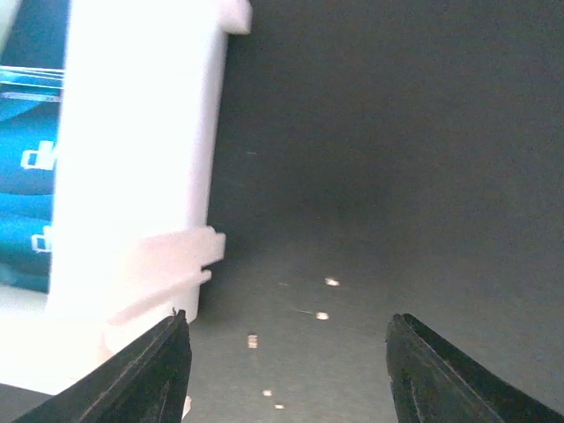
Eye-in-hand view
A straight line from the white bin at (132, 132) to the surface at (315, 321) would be 10cm long.
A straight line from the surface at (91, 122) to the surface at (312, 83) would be 8cm long.
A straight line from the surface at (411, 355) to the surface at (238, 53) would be 13cm long.
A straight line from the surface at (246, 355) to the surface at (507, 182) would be 12cm long.
